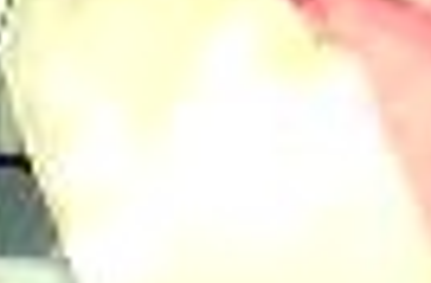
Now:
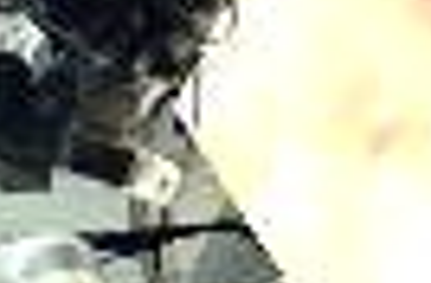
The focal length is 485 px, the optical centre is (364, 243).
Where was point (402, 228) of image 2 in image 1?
[193, 224]
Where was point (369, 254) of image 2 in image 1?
[153, 245]
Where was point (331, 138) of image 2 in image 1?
[131, 86]
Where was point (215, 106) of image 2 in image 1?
[19, 11]
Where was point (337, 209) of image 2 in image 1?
[125, 179]
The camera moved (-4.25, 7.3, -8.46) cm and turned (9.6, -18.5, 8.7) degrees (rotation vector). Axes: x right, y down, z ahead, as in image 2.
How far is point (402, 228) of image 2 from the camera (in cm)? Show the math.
In image 1: (193, 224)
Lens distortion: too large to triangulate
Depth ≈ 45.7 cm
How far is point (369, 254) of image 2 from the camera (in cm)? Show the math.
In image 1: (153, 245)
Lens distortion: too large to triangulate
Depth ≈ 48.2 cm
